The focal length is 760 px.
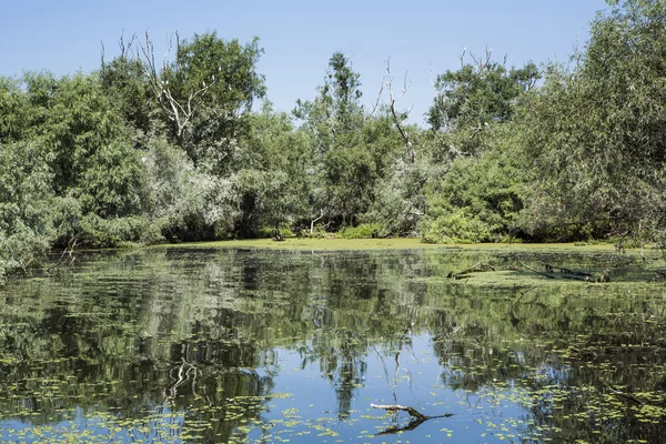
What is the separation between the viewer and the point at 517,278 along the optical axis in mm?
25812

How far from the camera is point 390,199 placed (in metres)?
51.4

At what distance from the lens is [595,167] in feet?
65.9

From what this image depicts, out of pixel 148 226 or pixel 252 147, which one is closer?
pixel 148 226

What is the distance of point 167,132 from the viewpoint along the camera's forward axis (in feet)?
181

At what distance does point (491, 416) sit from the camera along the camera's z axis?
971 centimetres

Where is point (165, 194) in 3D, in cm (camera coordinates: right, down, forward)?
(-1026, -167, 4653)

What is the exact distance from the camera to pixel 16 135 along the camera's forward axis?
40.0 metres

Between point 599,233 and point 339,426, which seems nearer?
point 339,426

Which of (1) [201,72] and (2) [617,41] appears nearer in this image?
(2) [617,41]

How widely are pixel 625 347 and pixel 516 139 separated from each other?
14172 mm

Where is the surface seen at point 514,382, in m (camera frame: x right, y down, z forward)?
(2.73, 2.42, 11.41)

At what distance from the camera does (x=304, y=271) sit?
99.4ft

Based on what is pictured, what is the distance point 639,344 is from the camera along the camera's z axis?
1420cm

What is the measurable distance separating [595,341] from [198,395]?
314 inches

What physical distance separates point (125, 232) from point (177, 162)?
735 centimetres

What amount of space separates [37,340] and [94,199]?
26418 mm

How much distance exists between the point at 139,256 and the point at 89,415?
28139 millimetres

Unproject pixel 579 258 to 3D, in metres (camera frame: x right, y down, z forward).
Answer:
(10.98, 1.60, 33.69)

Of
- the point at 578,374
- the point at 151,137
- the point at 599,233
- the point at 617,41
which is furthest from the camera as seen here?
the point at 151,137

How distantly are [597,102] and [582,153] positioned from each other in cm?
145

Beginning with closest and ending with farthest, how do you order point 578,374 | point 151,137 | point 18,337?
1. point 578,374
2. point 18,337
3. point 151,137

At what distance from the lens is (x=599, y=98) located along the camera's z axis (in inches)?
808
